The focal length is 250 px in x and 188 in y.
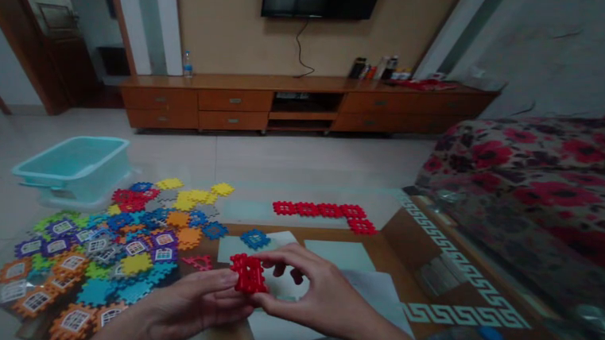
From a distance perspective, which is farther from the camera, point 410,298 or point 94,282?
point 410,298

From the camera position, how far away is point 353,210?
26.61 inches

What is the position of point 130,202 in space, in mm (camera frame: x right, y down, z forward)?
(-413, 106, 512)

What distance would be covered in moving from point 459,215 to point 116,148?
141.0 centimetres

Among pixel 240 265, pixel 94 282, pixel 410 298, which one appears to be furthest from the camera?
pixel 410 298

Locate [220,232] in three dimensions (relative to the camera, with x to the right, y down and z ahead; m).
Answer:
(-0.174, 0.183, 0.508)

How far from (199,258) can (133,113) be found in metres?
1.662

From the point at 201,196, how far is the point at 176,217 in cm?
11.6

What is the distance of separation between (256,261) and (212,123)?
1.696 meters

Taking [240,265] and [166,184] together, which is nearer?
[240,265]

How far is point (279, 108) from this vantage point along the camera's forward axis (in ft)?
6.593

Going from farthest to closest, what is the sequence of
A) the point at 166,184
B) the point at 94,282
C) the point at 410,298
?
the point at 410,298 → the point at 166,184 → the point at 94,282

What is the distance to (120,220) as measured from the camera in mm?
446

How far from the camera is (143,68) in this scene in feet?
5.357

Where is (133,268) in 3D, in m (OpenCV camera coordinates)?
(-0.284, 0.226, 0.352)

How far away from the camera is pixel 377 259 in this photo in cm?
99.1

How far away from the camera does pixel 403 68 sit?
2.308 meters

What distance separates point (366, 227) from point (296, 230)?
27.8 centimetres

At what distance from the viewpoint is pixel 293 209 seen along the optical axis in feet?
2.076

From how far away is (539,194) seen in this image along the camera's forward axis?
1.027m

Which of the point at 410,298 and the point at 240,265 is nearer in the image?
the point at 240,265

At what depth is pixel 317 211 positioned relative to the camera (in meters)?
0.643

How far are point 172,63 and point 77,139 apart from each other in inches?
60.25
